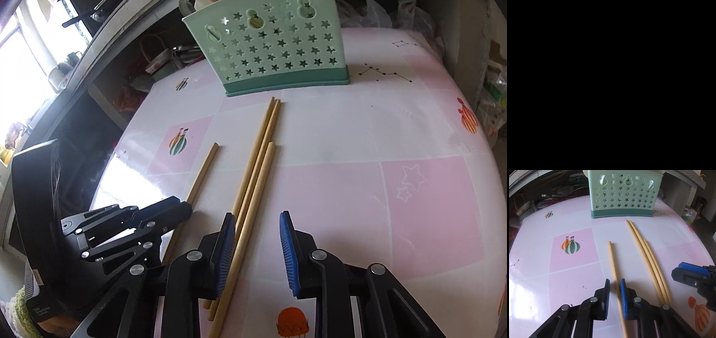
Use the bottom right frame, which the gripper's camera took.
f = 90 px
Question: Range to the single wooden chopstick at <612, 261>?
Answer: Maybe 148 mm.

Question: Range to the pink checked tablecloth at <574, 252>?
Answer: Maybe 160 mm.

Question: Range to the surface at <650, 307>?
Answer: Maybe 63 mm.

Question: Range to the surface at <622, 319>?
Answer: Maybe 96 mm.

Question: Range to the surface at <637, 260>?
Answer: Maybe 153 mm.

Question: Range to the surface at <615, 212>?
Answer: Maybe 229 mm.

